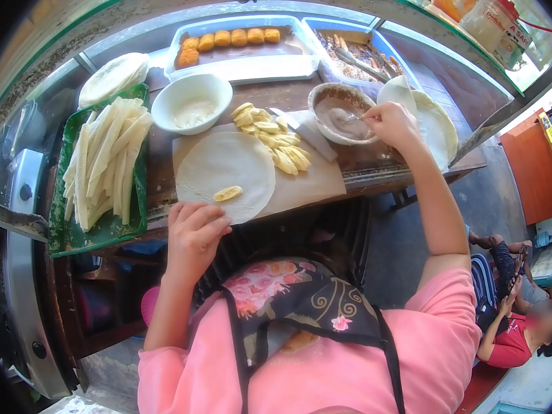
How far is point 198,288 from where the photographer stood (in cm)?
49.5

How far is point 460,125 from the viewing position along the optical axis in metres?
0.588

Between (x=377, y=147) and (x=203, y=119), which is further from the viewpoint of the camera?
(x=377, y=147)

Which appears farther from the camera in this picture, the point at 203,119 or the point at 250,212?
the point at 203,119

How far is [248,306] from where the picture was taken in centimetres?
26.9

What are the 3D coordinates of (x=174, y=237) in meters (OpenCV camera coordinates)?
(-0.136, 0.040, 0.261)

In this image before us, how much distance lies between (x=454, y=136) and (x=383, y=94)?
0.218 meters

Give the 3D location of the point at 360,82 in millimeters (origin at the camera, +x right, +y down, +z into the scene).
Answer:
(200, -302, 419)

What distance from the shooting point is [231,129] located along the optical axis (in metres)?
0.384

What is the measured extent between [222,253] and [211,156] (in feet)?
0.828

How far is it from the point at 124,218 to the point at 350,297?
37.6 centimetres

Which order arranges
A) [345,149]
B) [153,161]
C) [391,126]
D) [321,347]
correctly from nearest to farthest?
[321,347] → [391,126] → [153,161] → [345,149]

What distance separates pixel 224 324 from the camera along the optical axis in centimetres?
24.1

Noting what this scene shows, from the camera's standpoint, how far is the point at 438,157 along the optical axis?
36.8cm

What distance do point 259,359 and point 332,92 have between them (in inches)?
18.85

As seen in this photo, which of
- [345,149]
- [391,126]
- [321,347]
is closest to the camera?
[321,347]

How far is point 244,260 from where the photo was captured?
1.679 feet

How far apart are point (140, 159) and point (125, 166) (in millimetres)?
44

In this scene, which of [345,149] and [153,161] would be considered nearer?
[153,161]

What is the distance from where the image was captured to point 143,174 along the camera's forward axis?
32.4cm

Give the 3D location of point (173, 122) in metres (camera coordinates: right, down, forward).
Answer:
(-0.208, -0.170, 0.367)

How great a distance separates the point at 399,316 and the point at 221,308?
0.245 metres

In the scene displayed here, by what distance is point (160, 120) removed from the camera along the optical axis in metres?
0.340
